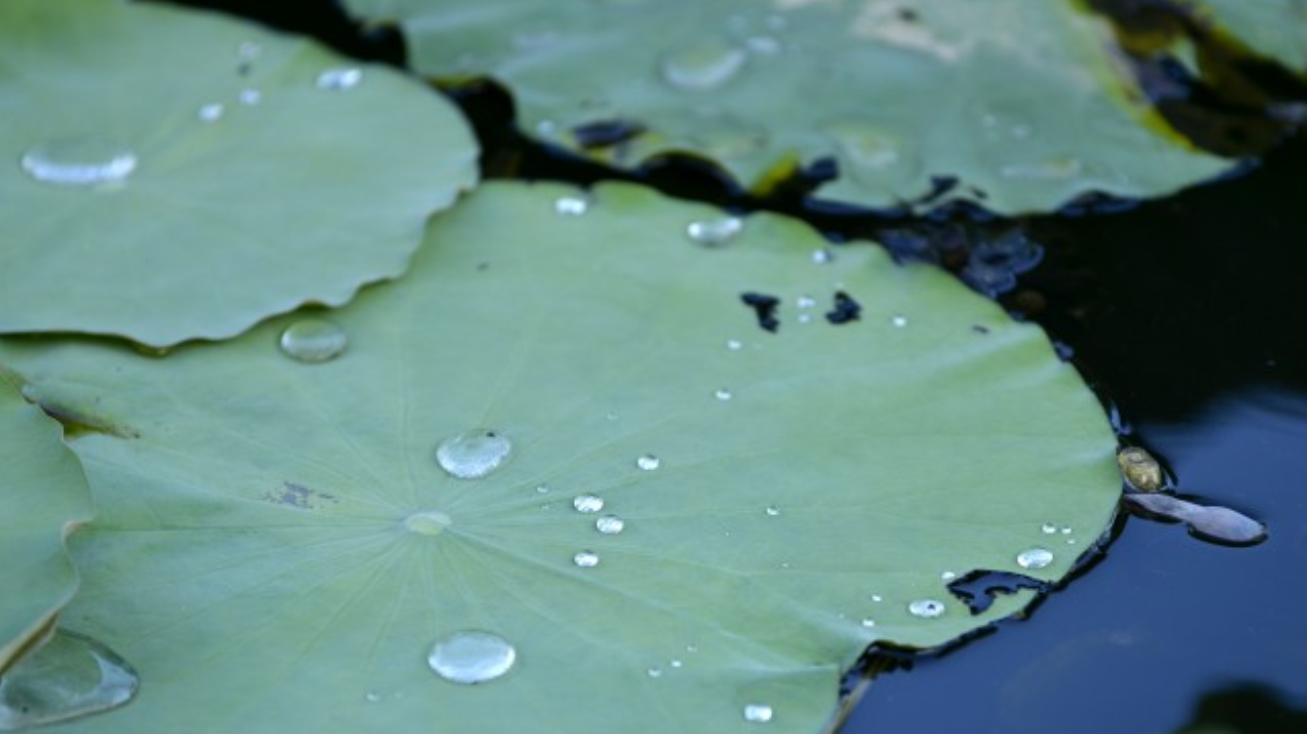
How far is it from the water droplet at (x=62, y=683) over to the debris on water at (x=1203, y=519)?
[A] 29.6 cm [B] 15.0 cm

A

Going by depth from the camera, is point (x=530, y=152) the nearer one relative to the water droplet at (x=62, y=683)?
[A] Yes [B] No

B

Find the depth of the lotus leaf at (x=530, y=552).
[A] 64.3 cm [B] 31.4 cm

A

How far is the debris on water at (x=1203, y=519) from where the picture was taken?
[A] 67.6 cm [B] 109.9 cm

A

